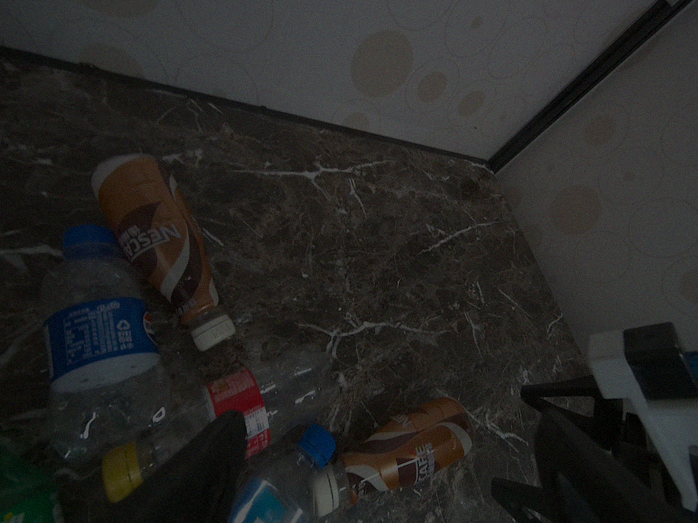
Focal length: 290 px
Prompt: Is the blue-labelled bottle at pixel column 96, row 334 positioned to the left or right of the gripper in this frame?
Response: left

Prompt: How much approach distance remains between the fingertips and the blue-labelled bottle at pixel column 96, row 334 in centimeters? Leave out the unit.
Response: 9.3

